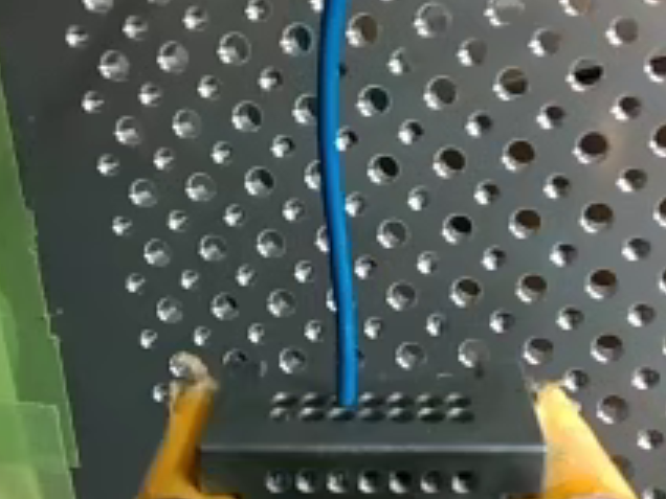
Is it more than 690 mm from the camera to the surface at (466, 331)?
No
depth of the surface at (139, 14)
Looking through the camera, the surface at (139, 14) is about 289 mm away.
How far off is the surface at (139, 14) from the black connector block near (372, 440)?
The estimated distance from the surface at (139, 14) to the black connector block near (372, 440) is 214 mm.
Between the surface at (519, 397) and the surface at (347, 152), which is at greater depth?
Of the surface at (519, 397) and the surface at (347, 152), the more remote from the camera is the surface at (347, 152).
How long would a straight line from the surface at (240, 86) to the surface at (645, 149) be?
From the surface at (240, 86) to the surface at (645, 149) it is 119 mm.
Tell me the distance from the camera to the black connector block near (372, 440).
Looking through the camera, the black connector block near (372, 440) is about 107 mm away.
